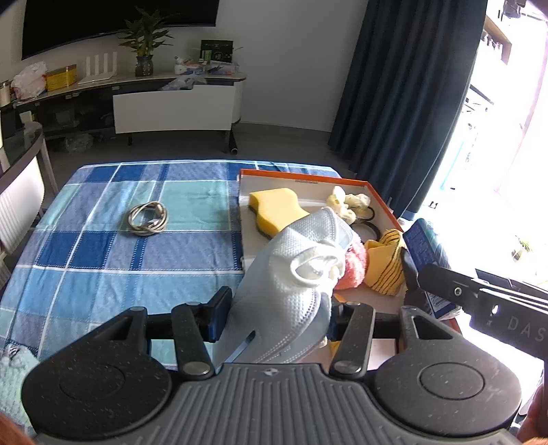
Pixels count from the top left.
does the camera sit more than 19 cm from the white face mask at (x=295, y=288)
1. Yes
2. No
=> 2
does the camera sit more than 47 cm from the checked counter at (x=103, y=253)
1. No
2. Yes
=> 1
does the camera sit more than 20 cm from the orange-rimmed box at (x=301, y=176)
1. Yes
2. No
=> 1
